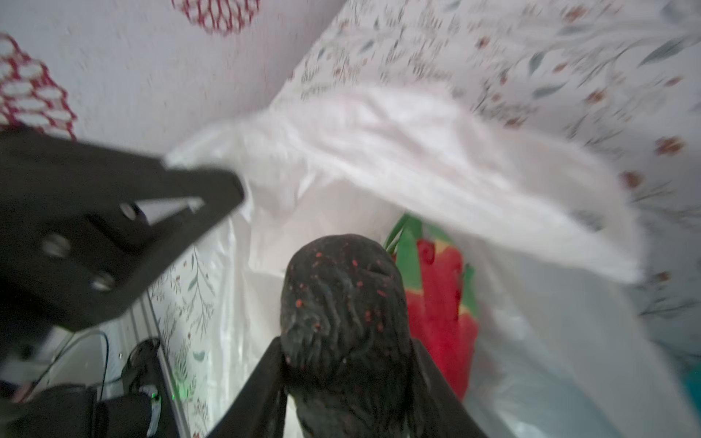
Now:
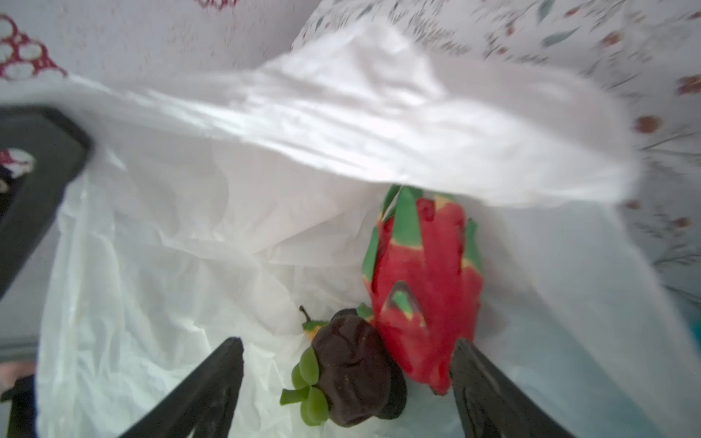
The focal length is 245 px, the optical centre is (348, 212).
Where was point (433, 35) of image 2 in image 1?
[431, 76]
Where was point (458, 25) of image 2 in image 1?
[455, 68]
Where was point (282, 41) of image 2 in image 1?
[282, 66]
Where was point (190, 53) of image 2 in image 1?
[192, 75]
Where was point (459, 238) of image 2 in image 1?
[457, 284]
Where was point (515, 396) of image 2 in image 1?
on the gripper
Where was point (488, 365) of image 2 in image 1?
on the gripper
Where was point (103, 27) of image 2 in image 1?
[107, 49]
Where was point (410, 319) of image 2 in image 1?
hidden
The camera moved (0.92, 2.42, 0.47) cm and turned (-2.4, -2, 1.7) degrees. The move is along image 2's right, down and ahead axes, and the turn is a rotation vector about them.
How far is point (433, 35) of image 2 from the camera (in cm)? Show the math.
Same point in image 1: (431, 76)
Lens distortion: small, but non-square pixels can throw off triangulation
Depth by eye ≈ 32.0 cm
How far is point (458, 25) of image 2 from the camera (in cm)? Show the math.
Same point in image 1: (455, 68)
Lens distortion: small, but non-square pixels can throw off triangulation
Depth by eye ≈ 30.7 cm
